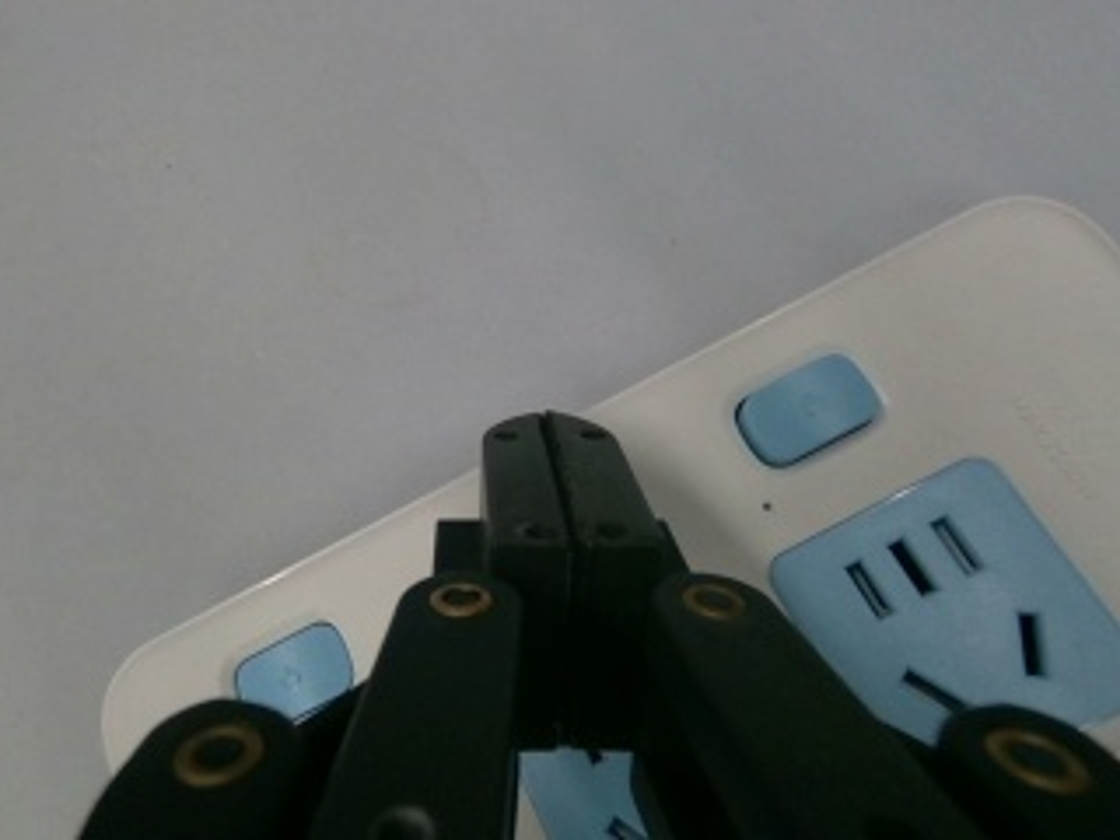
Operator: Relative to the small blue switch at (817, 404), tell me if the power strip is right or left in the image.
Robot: right
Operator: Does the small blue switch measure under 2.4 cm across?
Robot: yes
